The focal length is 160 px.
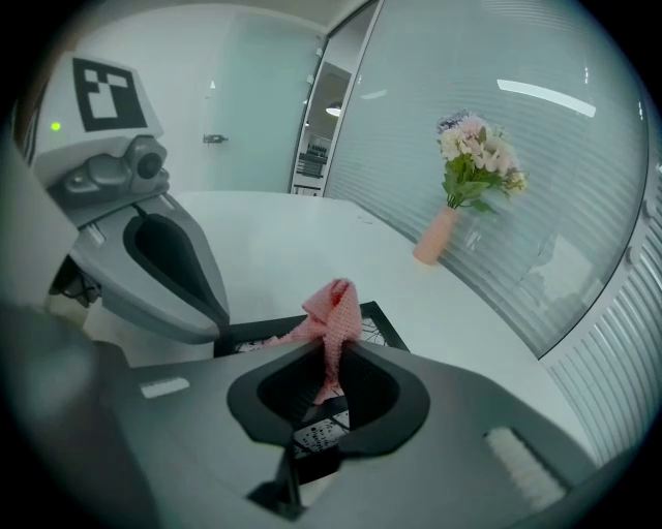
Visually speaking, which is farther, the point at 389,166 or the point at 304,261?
the point at 389,166

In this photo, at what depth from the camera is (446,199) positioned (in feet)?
1.09

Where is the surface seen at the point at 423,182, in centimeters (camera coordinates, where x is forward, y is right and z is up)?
(38.2, 26.1, 22.7)

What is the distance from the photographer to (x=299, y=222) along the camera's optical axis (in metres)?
0.32

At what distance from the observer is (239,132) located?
3.498 ft

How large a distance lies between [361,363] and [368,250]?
0.762 ft

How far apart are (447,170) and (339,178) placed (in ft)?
2.03

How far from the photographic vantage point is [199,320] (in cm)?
6.8

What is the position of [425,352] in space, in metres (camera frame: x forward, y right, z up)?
(0.136, 0.098, -0.096)

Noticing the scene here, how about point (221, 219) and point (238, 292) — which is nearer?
point (238, 292)

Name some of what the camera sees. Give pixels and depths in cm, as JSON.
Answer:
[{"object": "cloth", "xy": [333, 310], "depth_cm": 10.7}]

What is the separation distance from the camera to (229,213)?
0.919ft

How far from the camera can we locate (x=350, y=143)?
0.64 metres

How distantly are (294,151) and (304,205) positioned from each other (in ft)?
4.66

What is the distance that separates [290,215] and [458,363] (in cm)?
38.6

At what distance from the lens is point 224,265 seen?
16.7 cm

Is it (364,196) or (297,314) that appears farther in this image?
(364,196)

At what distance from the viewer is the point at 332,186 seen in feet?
2.65
